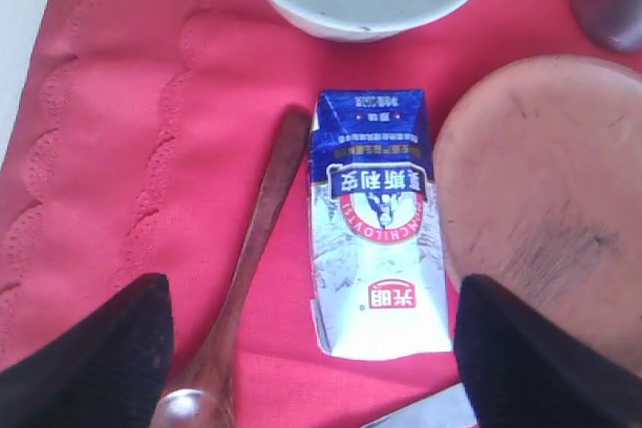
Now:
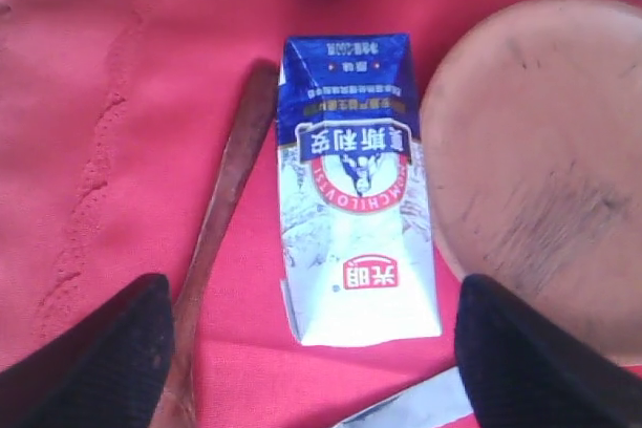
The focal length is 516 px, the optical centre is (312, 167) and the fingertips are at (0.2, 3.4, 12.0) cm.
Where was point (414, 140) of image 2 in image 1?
[429, 180]
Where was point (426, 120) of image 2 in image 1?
[439, 161]
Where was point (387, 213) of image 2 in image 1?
[406, 244]
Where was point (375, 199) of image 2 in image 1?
[396, 232]
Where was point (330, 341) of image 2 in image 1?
[354, 354]
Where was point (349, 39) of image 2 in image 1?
[373, 92]
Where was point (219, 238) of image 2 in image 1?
[257, 261]
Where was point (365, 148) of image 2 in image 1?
[388, 187]
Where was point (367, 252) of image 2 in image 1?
[389, 277]
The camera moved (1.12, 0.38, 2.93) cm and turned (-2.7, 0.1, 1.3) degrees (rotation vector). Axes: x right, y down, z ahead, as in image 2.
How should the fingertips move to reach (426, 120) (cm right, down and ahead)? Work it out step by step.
Match in image 1: (439, 161)
Lens distortion: small
Without the rotation = (439, 161) rotated by (2.7, -0.1, -1.3) degrees = (438, 134)
Parallax in y = 134 - 120 = 14 px
Pixels from centre = 134 - 167 = -33 px
Depth = (focal length × move down - pixels from centre × move ahead) / parallax = (516 × 0.38 - (-33) × 2.93) / 14 = (196.08 - (-96.69)) / 14 = 292.77 / 14 = 20.9 cm
Right of the camera = (x - centre x) × depth / focal length = (426 - 312) × 20.9 / 516 = 4.6 cm
Down from the camera = (y - centre y) × depth / focal length = (120 - 167) × 20.9 / 516 = -1.9 cm
From the fingertips = (right, down, depth) - fingertips = (4.6, -1.9, 20.9) - (0.2, 3.4, 12.0) = (4.4, -5.3, 8.9) cm
Would the fingertips close on that exact spot? no
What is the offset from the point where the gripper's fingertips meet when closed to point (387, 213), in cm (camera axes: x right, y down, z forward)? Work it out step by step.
Match in image 1: (406, 244)
Lens distortion: small
Without the rotation = (406, 244) rotated by (2.7, -0.1, -1.3) degrees = (406, 217)
Parallax in x = 406 - 387 = 19 px
Pixels from centre = 406 - 312 = 94 px
Depth = (focal length × move right - pixels from centre × move ahead) / parallax = (516 × 1.12 - 94 × 2.93) / 19 = (577.92 - 275.42) / 19 = 302.5 / 19 = 15.9 cm
Right of the camera = (x - centre x) × depth / focal length = (387 - 312) × 15.9 / 516 = 2.3 cm
Down from the camera = (y - centre y) × depth / focal length = (213 - 167) × 15.9 / 516 = 1.4 cm
From the fingertips = (right, down, depth) - fingertips = (2.3, 1.4, 15.9) - (0.2, 3.4, 12.0) = (2.1, -2.0, 3.9) cm
Would the fingertips close on that exact spot? no
